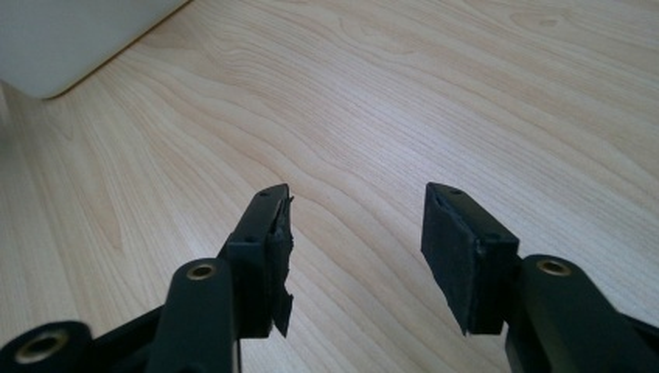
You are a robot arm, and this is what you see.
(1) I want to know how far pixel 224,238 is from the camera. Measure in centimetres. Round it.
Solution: 20 cm
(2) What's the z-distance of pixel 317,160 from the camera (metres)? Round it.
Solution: 0.21 m
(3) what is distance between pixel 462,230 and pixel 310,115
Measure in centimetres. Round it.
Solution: 17 cm
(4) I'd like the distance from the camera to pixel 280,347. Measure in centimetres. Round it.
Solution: 16 cm
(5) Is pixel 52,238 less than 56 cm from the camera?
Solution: Yes
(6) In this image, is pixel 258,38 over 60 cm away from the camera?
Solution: No
